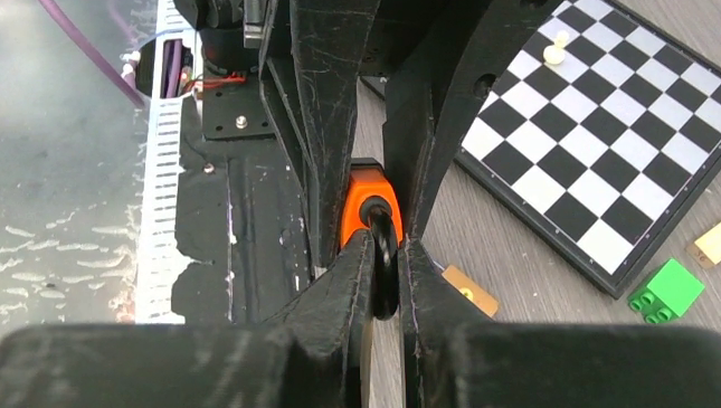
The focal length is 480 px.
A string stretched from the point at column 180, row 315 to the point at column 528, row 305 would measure 26.4cm.
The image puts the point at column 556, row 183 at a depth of 40.9cm.
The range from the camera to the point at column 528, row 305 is 37.7cm.
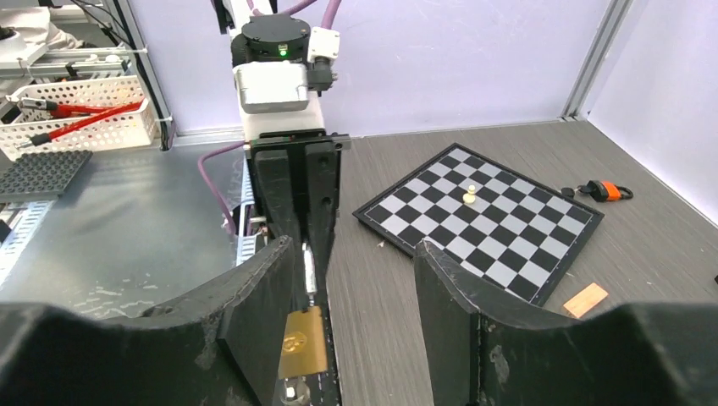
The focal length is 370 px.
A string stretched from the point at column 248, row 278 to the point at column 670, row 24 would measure 97.3cm.
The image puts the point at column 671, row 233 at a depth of 63.3cm.
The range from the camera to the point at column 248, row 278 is 9.7cm.
